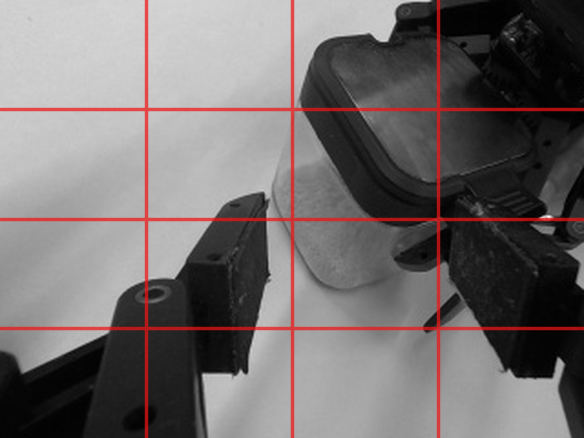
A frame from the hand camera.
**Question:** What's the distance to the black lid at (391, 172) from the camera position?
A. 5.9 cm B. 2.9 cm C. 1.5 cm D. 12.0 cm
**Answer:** D.

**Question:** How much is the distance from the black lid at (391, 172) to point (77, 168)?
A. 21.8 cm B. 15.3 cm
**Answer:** B.

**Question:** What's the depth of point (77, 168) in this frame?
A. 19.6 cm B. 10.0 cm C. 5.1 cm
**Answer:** A.

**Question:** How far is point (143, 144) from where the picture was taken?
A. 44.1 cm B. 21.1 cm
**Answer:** B.

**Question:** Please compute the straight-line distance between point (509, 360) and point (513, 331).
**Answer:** 0.6 cm

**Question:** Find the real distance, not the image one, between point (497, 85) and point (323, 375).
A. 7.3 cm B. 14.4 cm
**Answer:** B.

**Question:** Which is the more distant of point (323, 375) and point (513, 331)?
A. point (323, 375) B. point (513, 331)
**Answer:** A.

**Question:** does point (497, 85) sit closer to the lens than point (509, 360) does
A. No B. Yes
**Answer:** A.

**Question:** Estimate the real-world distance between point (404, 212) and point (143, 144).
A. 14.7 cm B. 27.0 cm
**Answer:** A.

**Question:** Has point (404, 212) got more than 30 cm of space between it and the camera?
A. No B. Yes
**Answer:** A.

